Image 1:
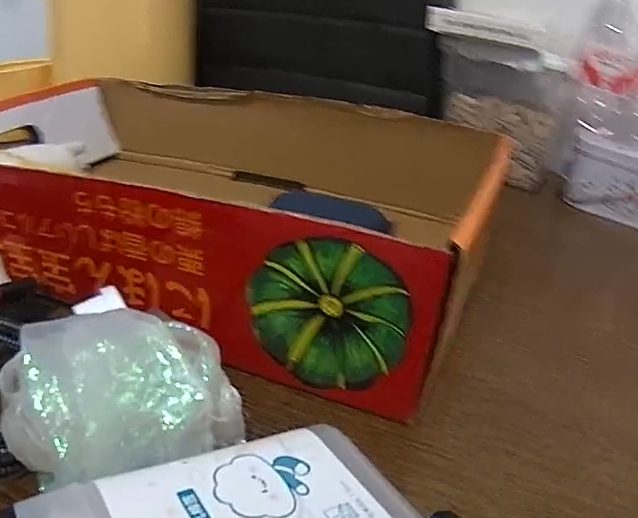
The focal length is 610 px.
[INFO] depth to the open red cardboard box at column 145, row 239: 225 mm
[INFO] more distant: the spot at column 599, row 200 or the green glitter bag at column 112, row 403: The spot at column 599, row 200
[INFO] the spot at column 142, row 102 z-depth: 468 mm
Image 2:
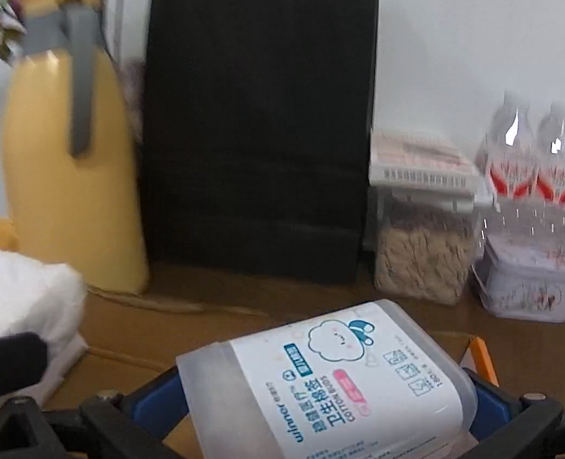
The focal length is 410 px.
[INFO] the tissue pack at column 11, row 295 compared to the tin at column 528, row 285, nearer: The tissue pack
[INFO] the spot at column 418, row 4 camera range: 409 mm
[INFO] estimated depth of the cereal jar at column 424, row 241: 377 mm
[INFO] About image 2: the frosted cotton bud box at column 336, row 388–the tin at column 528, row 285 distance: 346 mm
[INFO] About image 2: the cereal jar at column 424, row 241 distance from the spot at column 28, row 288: 340 mm
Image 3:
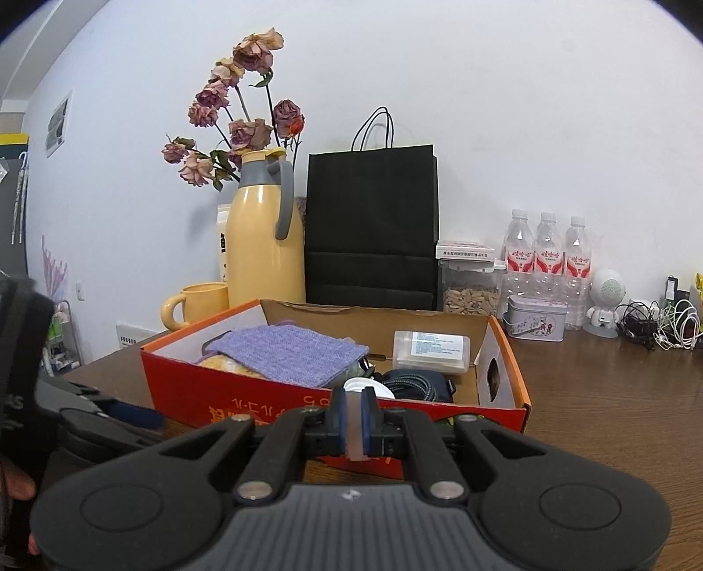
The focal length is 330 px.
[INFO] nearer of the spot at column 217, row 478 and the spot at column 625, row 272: The spot at column 217, row 478
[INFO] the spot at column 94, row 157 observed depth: 960 mm
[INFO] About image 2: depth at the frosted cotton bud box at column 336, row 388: 101 mm
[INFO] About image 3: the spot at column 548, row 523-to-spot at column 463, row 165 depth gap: 554 mm
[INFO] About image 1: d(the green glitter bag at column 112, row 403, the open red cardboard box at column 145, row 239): 98 mm
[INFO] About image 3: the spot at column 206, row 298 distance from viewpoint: 535 mm
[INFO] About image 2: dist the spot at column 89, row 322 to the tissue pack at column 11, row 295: 191 mm
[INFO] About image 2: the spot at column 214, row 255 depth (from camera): 463 mm
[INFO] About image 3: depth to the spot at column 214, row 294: 543 mm
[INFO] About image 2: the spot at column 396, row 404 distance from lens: 96 mm
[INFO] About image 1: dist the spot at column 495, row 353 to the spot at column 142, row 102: 340 mm
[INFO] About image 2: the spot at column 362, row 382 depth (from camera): 102 mm
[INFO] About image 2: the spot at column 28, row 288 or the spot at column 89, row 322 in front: The spot at column 28, row 288
